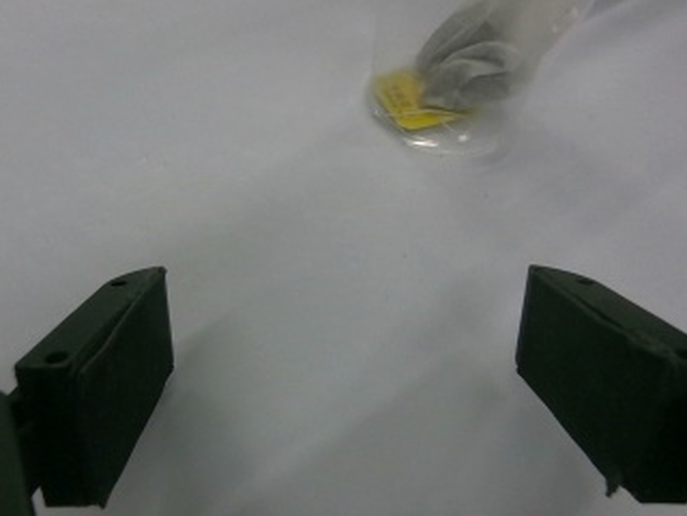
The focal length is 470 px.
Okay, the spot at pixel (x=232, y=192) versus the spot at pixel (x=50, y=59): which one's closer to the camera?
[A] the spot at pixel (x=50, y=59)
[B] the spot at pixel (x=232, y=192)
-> [B]
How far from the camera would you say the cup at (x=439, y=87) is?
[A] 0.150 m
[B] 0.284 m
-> [A]
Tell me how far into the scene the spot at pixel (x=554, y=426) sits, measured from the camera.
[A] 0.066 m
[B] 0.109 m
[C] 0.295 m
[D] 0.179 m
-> [B]
